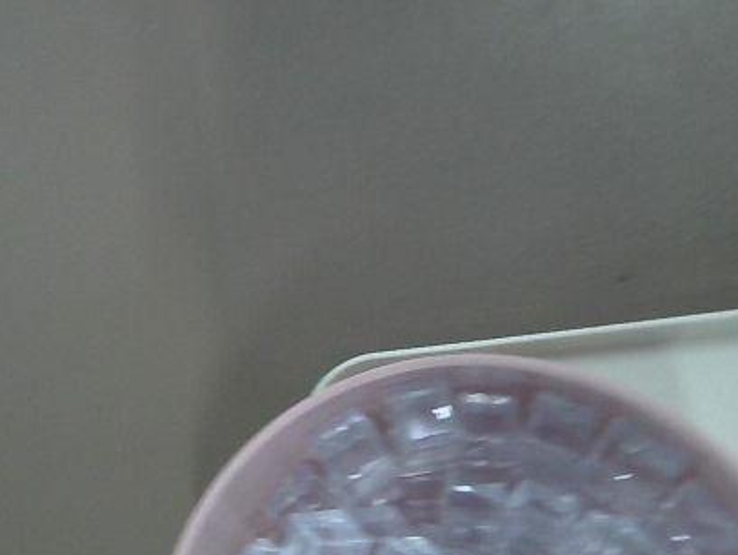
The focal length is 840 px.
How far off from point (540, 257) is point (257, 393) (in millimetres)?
134

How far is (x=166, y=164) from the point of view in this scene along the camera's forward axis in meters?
0.390

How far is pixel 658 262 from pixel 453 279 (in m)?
0.079

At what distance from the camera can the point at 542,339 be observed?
13.27 inches

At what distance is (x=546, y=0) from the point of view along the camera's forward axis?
0.360 m

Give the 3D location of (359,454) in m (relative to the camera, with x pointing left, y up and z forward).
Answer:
(0.003, -0.059, 0.279)

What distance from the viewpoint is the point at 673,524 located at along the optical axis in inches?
10.32

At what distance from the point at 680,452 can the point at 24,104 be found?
33.6 cm

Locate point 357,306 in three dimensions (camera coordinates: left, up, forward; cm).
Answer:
(0.5, -1.3, 36.3)

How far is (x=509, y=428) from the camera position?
0.276 meters

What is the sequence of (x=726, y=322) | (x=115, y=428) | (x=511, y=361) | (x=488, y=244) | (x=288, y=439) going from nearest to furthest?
(x=511, y=361), (x=288, y=439), (x=726, y=322), (x=488, y=244), (x=115, y=428)

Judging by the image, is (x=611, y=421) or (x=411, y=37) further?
(x=411, y=37)

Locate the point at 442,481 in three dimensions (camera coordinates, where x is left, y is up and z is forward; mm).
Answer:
(-25, -69, 287)

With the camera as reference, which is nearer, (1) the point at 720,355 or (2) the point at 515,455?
(2) the point at 515,455

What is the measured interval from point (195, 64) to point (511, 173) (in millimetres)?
156

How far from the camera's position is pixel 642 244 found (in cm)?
34.1

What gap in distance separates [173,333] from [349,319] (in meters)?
0.084

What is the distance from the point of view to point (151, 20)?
400 mm

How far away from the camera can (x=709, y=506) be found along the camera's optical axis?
0.855 feet

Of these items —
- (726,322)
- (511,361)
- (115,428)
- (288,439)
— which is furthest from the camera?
(115,428)

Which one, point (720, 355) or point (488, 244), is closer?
point (720, 355)

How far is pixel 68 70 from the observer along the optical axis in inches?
16.04

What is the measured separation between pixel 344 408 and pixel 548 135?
0.499 feet
